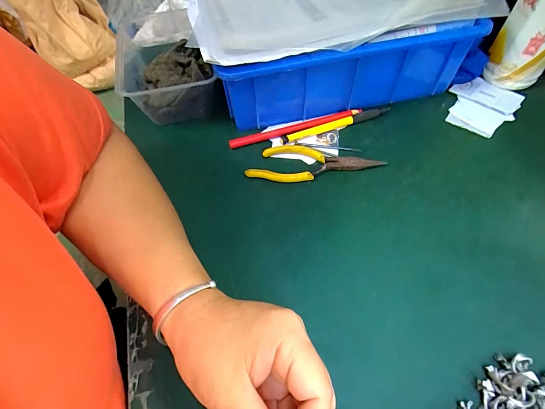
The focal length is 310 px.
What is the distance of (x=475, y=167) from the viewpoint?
1.090ft

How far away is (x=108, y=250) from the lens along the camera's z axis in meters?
0.23

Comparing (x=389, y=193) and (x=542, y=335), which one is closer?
(x=542, y=335)

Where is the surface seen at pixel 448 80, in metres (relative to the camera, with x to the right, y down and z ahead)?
(0.213, -0.150, 0.378)

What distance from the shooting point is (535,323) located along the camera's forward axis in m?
0.25

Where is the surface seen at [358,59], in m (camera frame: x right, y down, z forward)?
(0.087, -0.146, 0.315)

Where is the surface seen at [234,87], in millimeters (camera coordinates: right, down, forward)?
(-39, -120, 320)

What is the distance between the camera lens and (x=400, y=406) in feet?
0.71

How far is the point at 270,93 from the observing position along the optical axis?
0.33 meters

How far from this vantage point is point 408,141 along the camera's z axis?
354 mm

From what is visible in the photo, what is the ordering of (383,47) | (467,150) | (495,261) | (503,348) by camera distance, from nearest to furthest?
(503,348) < (495,261) < (383,47) < (467,150)

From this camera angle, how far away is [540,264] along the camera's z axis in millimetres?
269

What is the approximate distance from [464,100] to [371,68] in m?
0.14

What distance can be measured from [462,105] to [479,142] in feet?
0.20

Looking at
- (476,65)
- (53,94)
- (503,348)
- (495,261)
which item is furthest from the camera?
(476,65)

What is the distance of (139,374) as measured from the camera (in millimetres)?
233

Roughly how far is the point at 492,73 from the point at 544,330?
302 mm

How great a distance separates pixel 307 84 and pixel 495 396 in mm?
308

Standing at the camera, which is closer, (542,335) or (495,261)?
(542,335)

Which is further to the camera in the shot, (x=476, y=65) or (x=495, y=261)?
(x=476, y=65)

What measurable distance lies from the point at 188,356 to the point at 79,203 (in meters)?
0.15

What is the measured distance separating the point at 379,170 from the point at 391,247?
89 millimetres

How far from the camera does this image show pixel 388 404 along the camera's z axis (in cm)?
21.9
